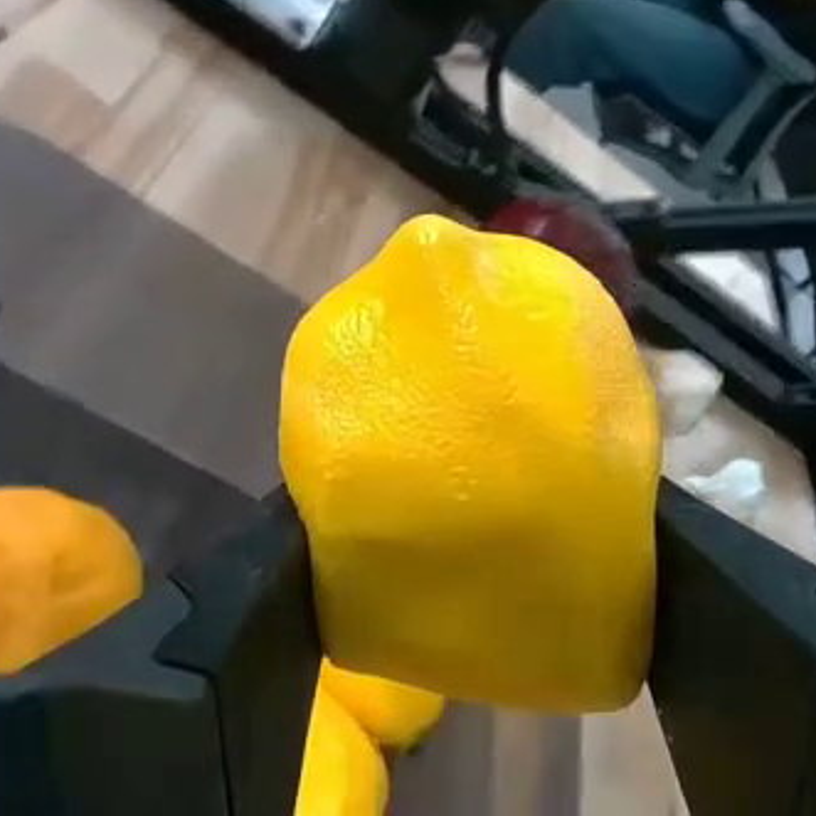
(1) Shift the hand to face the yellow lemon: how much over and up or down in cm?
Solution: left: 0.3 cm, up: 1.9 cm
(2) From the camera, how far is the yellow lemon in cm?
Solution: 8.3 cm
